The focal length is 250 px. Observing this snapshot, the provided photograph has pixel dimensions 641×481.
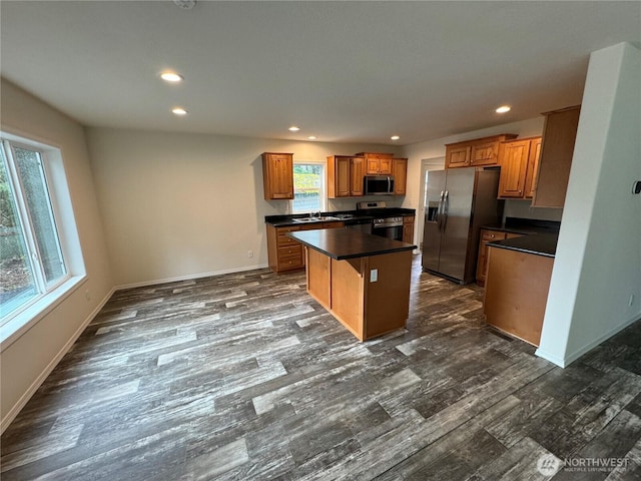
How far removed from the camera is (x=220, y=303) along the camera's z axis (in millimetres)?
3576

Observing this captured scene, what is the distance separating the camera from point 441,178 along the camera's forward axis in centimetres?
421

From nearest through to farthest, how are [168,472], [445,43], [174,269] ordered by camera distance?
1. [168,472]
2. [445,43]
3. [174,269]

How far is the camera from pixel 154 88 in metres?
2.36

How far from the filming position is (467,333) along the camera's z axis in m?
2.74

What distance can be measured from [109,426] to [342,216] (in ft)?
15.2

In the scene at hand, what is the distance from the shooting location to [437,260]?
14.6ft

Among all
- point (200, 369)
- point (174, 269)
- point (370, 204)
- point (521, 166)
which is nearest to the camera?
point (200, 369)

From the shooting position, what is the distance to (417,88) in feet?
8.14

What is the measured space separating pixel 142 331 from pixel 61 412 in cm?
108

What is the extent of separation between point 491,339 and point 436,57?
2.65 metres

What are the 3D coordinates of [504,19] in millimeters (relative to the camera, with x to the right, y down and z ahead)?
(1063, -1278, 1471)

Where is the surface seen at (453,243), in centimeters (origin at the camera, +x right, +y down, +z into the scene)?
(214, 4, 411)

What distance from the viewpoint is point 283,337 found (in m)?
2.73

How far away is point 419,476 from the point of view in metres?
1.39

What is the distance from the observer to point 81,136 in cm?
351

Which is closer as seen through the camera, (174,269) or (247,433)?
(247,433)

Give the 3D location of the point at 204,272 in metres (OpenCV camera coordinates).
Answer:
(-2.15, 0.59, 4.72)

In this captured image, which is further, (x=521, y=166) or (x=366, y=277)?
(x=521, y=166)

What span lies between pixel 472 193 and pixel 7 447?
202 inches

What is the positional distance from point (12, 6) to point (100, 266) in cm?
328

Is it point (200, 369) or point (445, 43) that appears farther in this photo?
point (200, 369)

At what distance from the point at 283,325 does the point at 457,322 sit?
2.02 metres
